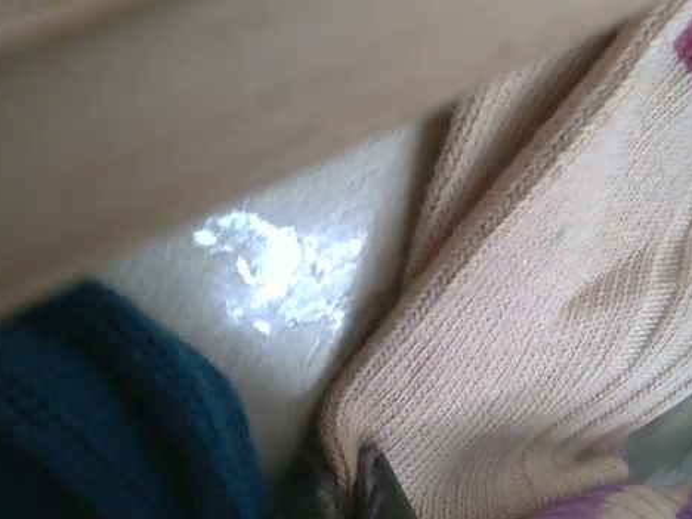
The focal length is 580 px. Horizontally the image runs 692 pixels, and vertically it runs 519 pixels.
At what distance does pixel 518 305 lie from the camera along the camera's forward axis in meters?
0.103

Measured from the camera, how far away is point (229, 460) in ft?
0.251

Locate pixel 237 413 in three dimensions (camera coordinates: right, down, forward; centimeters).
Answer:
(-1.5, 2.1, 7.9)

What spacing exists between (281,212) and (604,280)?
80 millimetres

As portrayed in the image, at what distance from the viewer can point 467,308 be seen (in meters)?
0.096

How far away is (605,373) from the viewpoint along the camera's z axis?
4.91 inches

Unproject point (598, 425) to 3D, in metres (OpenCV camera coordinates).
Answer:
(0.059, 0.039, 0.133)

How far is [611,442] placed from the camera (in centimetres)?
14.1

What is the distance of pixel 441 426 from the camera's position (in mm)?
102

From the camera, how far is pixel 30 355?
65mm

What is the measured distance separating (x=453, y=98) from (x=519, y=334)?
46 mm

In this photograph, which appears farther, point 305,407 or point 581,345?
point 581,345

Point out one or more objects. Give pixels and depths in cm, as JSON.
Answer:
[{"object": "tan sock", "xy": [581, 299], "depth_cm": 11.8}]

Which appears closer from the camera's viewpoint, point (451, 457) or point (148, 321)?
point (148, 321)

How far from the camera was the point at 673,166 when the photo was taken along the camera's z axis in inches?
4.72

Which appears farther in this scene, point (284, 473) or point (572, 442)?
point (572, 442)

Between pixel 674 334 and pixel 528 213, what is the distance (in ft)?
0.213
